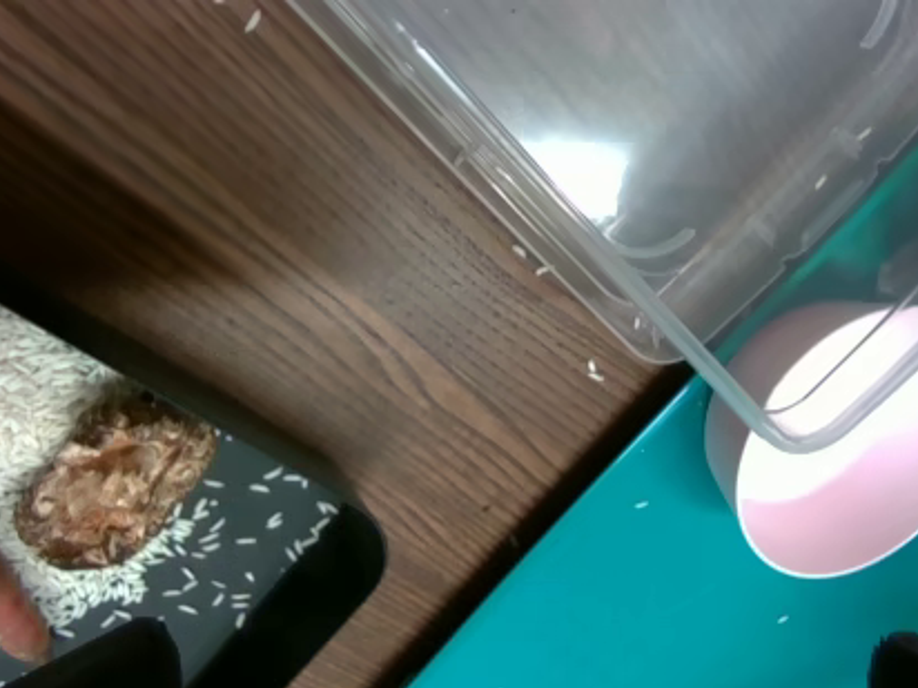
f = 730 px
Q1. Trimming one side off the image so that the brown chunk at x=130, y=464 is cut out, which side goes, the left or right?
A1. left

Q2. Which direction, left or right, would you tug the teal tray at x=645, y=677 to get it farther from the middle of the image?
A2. right

